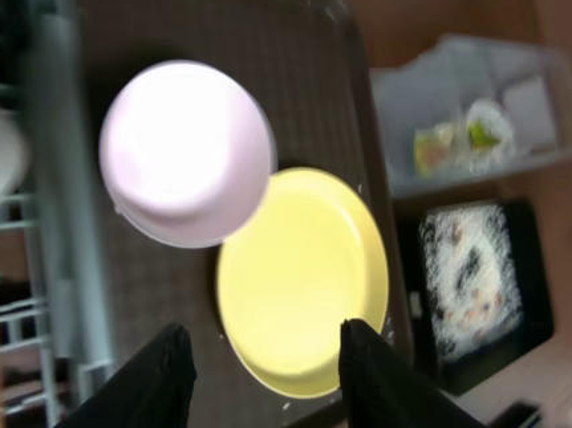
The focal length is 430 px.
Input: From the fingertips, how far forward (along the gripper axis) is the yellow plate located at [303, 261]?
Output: The approach depth from the fingertips to the yellow plate located at [303, 261] is about 24.1 centimetres.
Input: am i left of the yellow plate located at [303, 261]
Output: yes
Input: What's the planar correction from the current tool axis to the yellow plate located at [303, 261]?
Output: The sideways and vertical offset from the gripper's axis to the yellow plate located at [303, 261] is 3.8 centimetres to the right and 15.0 centimetres down.
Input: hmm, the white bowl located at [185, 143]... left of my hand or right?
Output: With the gripper as reference, the white bowl located at [185, 143] sits to the left.
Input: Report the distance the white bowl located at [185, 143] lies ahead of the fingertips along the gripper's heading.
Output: Looking down the gripper's axis, the fingertips are behind the white bowl located at [185, 143] by 23.7 centimetres.
